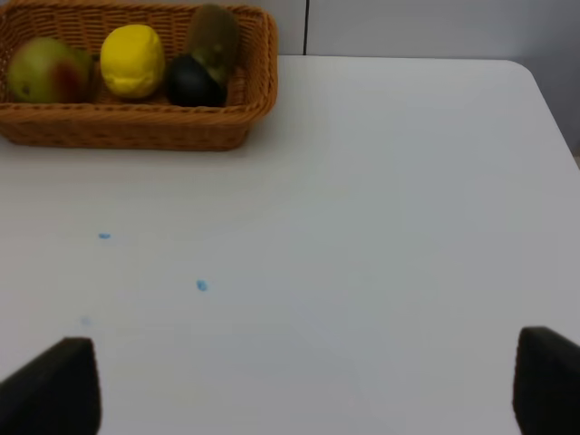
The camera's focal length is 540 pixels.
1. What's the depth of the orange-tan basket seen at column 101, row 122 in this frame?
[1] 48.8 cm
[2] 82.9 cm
1
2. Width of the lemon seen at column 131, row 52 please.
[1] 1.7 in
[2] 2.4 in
2
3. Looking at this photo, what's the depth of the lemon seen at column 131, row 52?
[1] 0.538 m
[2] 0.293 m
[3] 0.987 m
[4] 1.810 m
1
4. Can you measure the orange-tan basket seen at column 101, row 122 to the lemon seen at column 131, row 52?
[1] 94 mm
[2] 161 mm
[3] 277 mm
1
